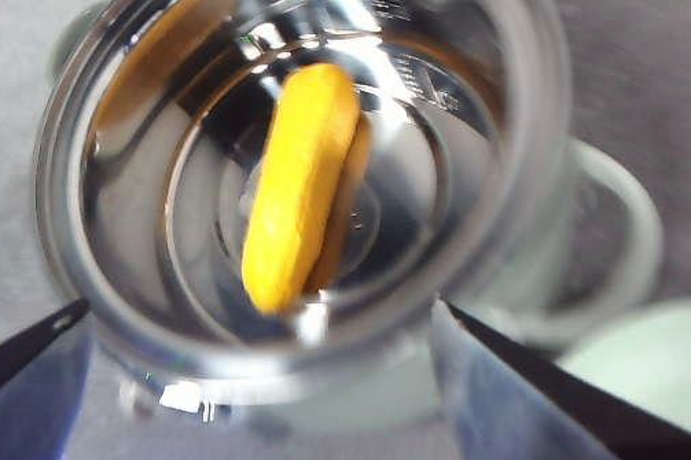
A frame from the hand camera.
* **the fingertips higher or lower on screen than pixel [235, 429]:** higher
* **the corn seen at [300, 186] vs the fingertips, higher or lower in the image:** higher
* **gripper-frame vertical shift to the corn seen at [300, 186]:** 3 cm down
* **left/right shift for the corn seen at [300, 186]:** 2 cm to the right
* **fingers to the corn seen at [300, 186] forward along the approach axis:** 16 cm
